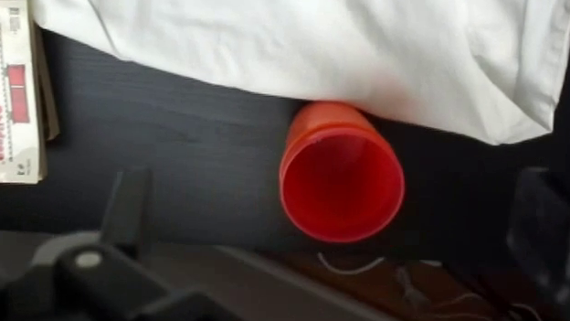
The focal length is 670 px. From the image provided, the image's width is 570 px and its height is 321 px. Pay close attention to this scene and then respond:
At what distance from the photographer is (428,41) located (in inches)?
18.80

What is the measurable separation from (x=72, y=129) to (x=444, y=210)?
0.302 meters

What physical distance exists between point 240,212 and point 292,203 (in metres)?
0.101

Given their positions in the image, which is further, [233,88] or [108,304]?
[233,88]

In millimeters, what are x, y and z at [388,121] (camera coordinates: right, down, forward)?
(77, -30, 519)

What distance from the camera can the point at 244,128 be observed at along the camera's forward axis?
1.707ft

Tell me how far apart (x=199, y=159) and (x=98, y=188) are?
0.295 feet

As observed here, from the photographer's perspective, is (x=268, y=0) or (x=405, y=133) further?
(x=405, y=133)

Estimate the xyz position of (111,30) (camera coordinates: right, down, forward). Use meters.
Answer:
(-0.122, -0.092, 0.459)

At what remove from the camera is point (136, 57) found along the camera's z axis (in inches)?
18.76

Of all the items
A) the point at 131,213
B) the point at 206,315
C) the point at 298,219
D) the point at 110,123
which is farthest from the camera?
the point at 110,123

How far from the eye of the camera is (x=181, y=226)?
559 millimetres

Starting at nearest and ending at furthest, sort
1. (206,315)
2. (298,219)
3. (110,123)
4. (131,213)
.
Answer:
(206,315), (131,213), (298,219), (110,123)

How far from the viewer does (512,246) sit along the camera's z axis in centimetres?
17.1

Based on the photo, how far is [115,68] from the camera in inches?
19.49

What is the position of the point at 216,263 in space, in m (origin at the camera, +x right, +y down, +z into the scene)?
(-0.104, 0.156, 1.017)

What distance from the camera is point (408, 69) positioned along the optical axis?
0.483 m

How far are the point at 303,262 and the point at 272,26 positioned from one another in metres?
0.717

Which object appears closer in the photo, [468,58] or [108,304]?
[108,304]

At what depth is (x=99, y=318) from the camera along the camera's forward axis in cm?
10.1

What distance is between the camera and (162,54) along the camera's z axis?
1.552 ft

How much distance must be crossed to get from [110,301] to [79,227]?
48.0 centimetres

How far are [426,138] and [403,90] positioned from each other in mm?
55
